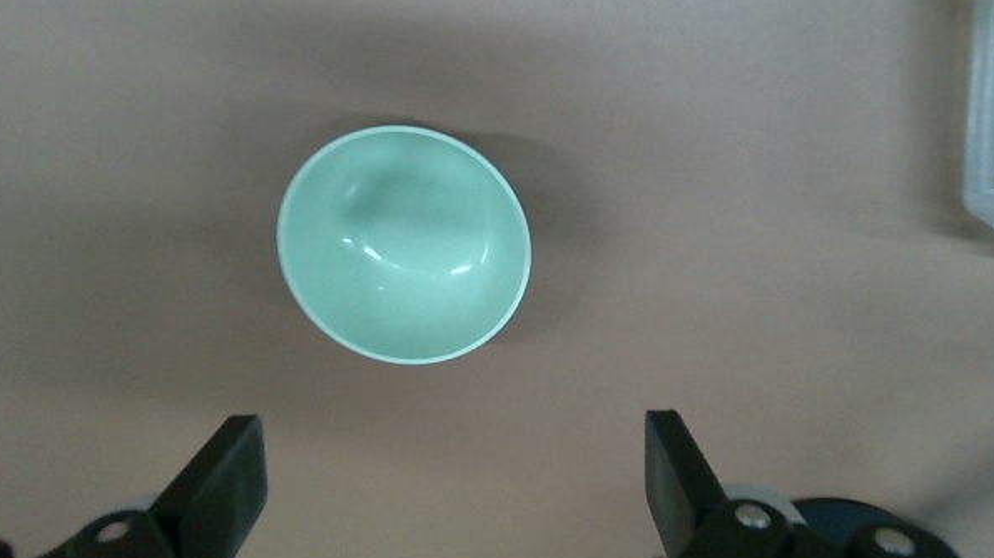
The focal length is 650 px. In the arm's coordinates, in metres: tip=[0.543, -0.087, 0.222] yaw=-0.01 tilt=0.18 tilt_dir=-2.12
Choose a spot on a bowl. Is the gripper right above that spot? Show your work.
Bowl: pixel (401, 228)
Spot straight below the gripper: (510, 198)
Offset right in the image ≈ -0.067 m
Offset up in the image ≈ -0.028 m
Image right, in the arm's axes = (cos(yaw), sin(yaw)) = (cos(-0.01), sin(-0.01)) = (1.000, -0.010)
Image up, in the arm's axes = (-sin(yaw), cos(yaw)) = (0.010, 1.000)
Move = offset right × image right + offset up × image up = -0.067 × (1.000, -0.010) + (-0.028) × (0.010, 1.000) = (-0.067, -0.027) m
Goal = tip + move = (0.543, -0.087) + (-0.067, -0.027) = (0.476, -0.114) m
Distance to move = √((-0.067)² + (-0.027)²) = 0.072 m
Lined up (within 0.02 m)? 0.072 ≥ 0.02, so no
